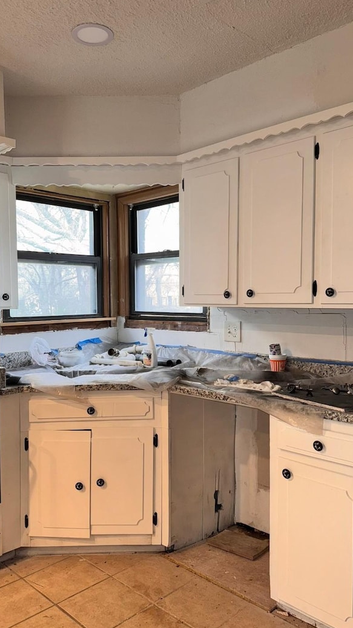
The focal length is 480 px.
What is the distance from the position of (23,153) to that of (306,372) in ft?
6.44

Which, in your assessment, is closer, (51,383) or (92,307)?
(51,383)

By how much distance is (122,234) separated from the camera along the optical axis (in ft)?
11.6

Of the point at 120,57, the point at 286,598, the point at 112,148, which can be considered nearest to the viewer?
the point at 286,598

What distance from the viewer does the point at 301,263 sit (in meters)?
2.18

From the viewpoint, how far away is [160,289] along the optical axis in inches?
132

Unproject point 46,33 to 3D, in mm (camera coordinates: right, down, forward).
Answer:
(-567, -1229, 2128)

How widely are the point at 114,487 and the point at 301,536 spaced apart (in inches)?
38.9

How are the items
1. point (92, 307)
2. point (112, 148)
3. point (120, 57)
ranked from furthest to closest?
1. point (92, 307)
2. point (112, 148)
3. point (120, 57)

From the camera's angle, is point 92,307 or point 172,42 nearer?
point 172,42

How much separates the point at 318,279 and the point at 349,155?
523mm

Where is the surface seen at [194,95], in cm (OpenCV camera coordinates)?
(10, -122, 273)

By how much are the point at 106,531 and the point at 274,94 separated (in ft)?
7.72

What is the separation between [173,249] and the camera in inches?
128

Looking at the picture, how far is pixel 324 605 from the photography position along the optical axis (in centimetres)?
185

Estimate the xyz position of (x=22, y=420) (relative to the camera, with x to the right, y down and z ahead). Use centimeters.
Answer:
(-79, 55, 246)

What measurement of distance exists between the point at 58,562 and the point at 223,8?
268 centimetres

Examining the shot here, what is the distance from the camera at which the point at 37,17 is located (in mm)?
2013

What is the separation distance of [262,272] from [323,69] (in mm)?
937

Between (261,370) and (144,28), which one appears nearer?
(144,28)

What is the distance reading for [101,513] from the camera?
2.48 metres

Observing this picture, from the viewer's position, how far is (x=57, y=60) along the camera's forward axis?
2.37m

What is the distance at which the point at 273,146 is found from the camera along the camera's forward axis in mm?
2284
